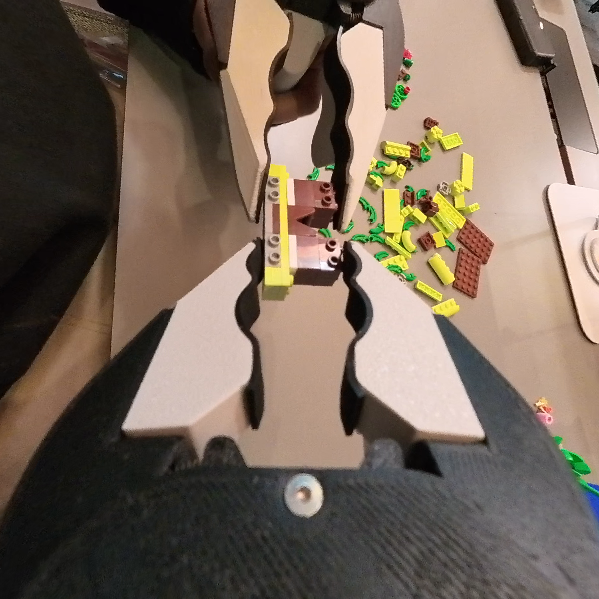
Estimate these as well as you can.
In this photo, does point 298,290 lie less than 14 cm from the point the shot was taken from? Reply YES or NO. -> NO
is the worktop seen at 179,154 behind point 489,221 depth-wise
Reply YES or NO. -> NO
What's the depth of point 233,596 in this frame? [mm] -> approximately 44 mm
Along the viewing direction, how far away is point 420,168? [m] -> approximately 0.351 m
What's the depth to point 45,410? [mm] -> approximately 232 mm
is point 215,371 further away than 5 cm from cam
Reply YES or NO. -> YES
